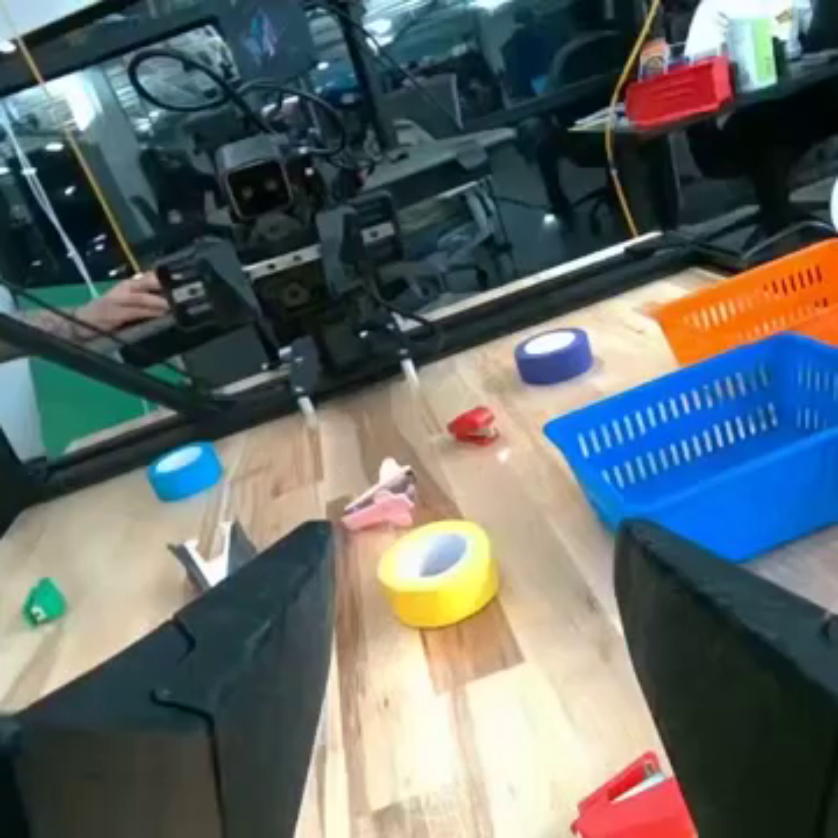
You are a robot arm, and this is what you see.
1. How far is the blue basket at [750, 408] from my fingertips? Answer in a sentence.
It measures 37.1 cm.
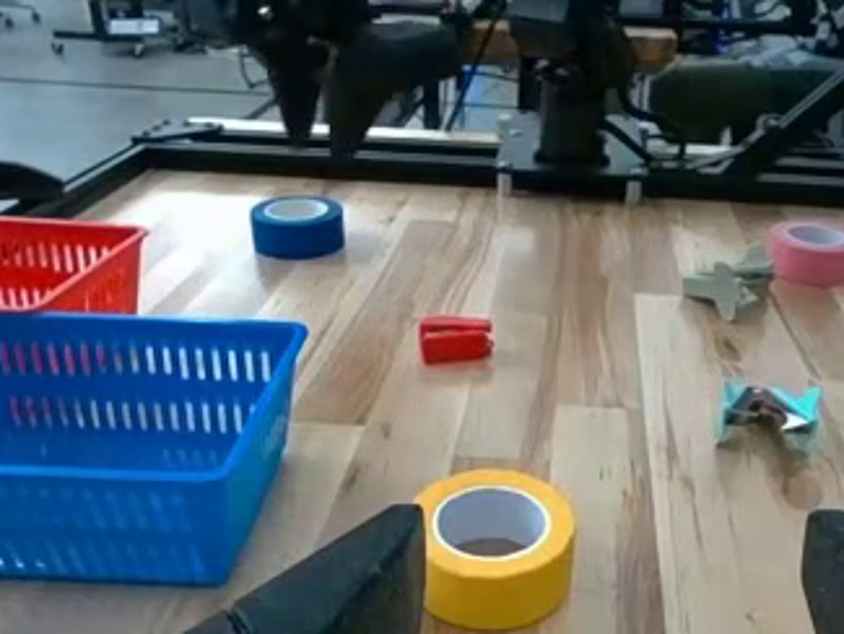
2. How far is the yellow tape roll at [494, 513] from my fingertips? Answer in a sentence.
It measures 21.3 cm.
